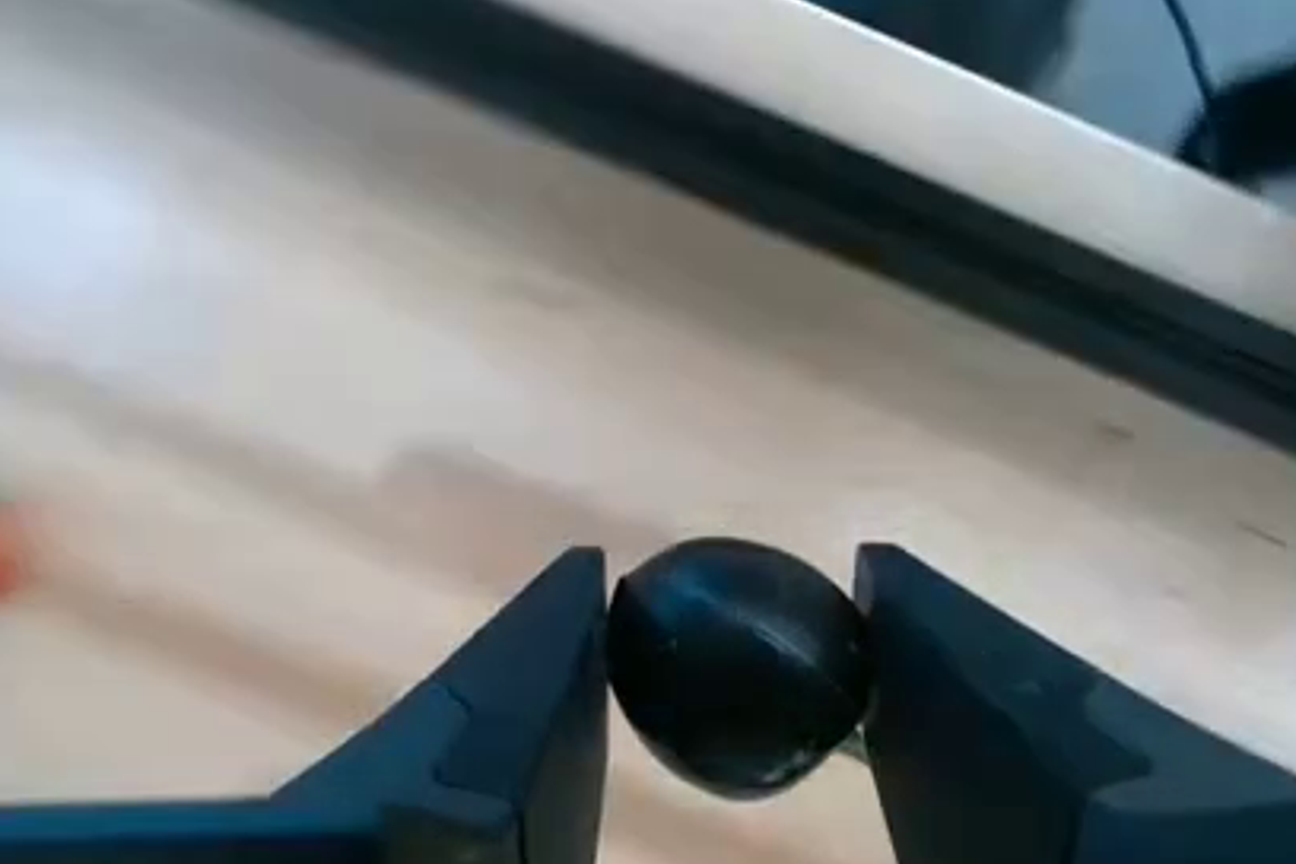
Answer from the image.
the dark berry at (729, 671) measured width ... 23 millimetres
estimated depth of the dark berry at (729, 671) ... 93 millimetres
